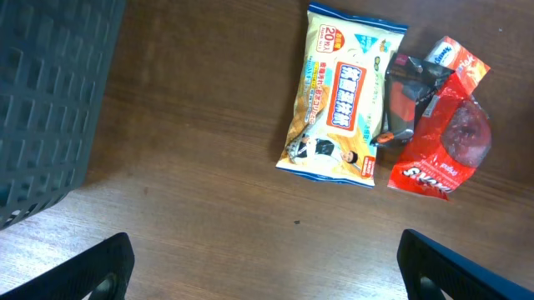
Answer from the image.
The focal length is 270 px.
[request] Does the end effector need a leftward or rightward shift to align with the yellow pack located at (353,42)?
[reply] right
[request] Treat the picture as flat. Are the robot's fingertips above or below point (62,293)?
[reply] above
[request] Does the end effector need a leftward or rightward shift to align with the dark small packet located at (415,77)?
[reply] right
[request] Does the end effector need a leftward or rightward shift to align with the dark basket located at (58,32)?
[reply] left
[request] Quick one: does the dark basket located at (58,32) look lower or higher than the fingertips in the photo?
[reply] higher
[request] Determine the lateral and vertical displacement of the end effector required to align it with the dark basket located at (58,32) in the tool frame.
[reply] left 19.5 cm and up 6.1 cm
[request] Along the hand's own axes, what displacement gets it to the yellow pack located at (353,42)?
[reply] right 11.1 cm, up 4.5 cm and forward 30.8 cm
